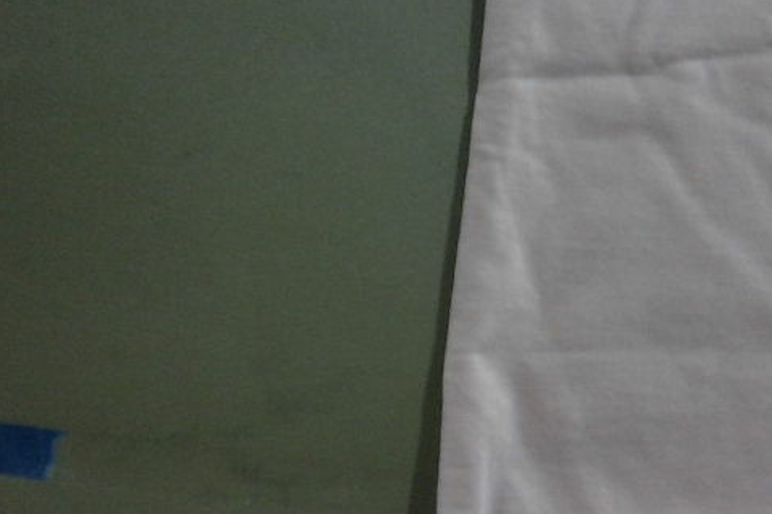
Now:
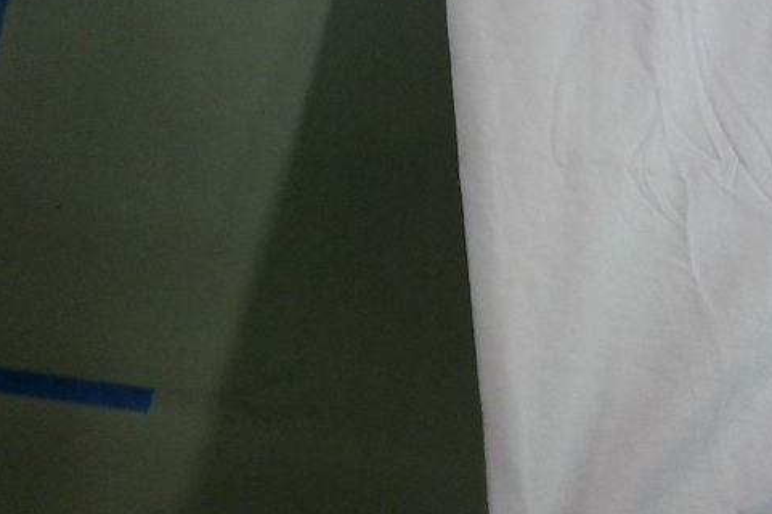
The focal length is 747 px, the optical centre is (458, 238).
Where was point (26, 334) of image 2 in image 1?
out of view
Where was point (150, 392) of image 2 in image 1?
[48, 438]
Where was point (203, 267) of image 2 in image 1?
[152, 194]
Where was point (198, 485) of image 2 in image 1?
out of view
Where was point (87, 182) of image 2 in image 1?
out of view
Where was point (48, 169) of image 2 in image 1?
out of view
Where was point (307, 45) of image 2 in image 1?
out of view
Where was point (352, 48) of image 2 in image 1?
out of view
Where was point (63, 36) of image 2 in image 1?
out of view
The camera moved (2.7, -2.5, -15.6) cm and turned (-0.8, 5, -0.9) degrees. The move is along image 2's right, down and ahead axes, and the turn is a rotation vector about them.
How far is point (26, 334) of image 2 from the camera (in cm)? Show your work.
Same point in image 1: out of view, so can't triangulate
Depth by eye ≈ 29.7 cm
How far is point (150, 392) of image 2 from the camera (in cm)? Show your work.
Same point in image 1: (48, 438)
Lens distortion: small
Without the rotation = (48, 438) rotated by (0.8, -5, 0.9) degrees = (-43, 430)
Shift in x = -43 − 150 = -193 px
Pixels from centre = -43 − 458 = -501 px
Depth = (focal length × move right − pixels from centre × move ahead) ÷ shift = (747 × 2.7 − (-501) × (-15.6)) ÷ (-193) = (2016.9 − 7815.6) ÷ (-193) = -5798.7 ÷ (-193) = 30.0 cm
